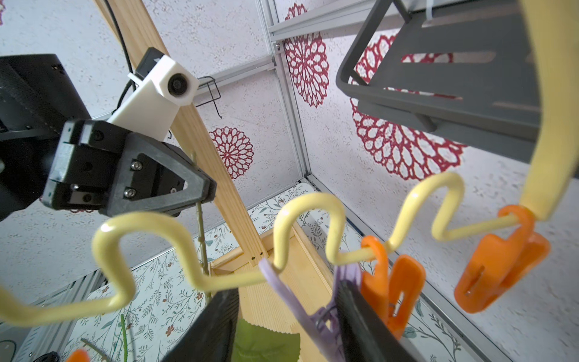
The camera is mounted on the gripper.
### Which do the jaws come closer to, the orange clip seen at (521, 250) or the lilac clip seen at (326, 337)?
The lilac clip.

